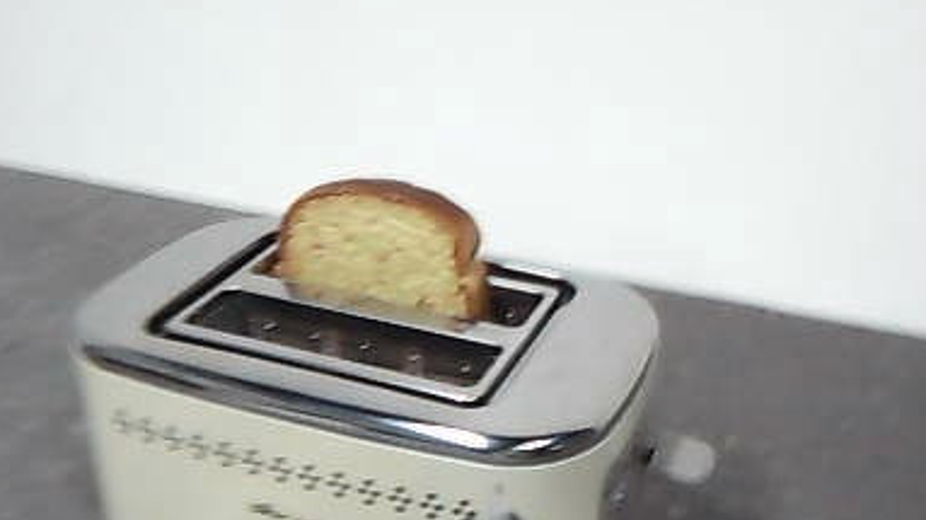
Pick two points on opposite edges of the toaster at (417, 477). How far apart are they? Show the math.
True size ~ 22.1 cm
Edge pixels: (86, 416), (605, 512)
Size in the image = sqrt((605 - 86)**2 + (512 - 416)**2) = 528 px
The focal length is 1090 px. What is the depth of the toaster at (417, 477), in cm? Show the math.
Depth = focal length * true size / size in the image = 1090 * 22.1 / 528 = 45.6 cm
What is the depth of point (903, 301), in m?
0.813
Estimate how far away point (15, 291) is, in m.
0.866
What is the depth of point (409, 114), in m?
0.884
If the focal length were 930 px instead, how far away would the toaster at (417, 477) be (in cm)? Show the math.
Depth = focal length * true size / size in the image = 930 * 22.1 / 528 = 38.9 cm
